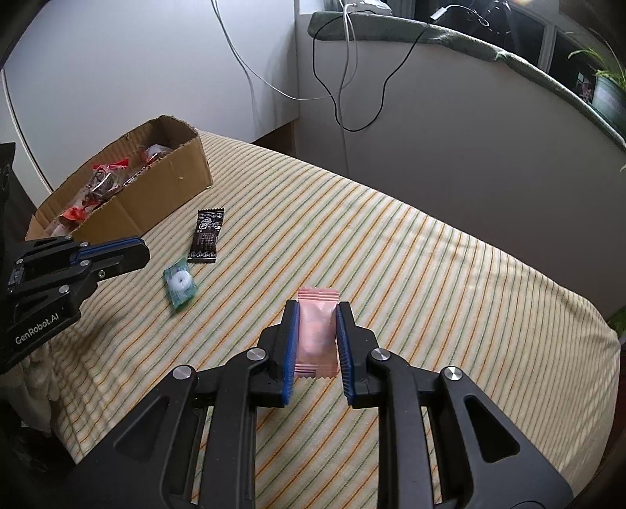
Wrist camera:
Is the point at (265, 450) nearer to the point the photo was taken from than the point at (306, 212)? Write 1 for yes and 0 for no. 1
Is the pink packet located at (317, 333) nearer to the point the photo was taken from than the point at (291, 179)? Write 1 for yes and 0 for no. 1
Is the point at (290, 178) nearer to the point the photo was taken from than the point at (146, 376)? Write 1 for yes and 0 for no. 0
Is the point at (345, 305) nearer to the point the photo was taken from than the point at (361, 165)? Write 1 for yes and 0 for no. 1
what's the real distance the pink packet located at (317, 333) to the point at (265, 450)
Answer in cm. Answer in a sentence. The segment joining the pink packet located at (317, 333) and the point at (265, 450) has a length of 8.6cm.
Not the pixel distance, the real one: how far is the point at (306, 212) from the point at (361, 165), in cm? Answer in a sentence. The real-world distance between the point at (306, 212) and the point at (361, 165) is approximately 45.0cm.
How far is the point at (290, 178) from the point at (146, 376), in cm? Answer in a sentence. distance from the point at (290, 178) to the point at (146, 376) is roughly 22.8cm
